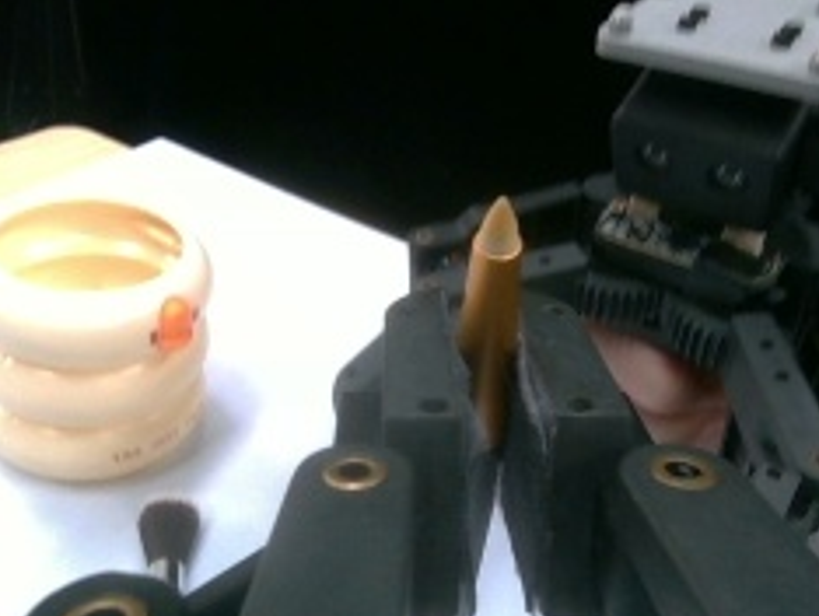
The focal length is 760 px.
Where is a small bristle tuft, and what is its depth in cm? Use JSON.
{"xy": [169, 533], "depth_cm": 30.8}
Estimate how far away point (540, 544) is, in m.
0.08
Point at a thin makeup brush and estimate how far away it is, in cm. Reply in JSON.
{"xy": [488, 320], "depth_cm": 9.1}
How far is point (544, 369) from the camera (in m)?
0.09
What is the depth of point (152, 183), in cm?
57.0
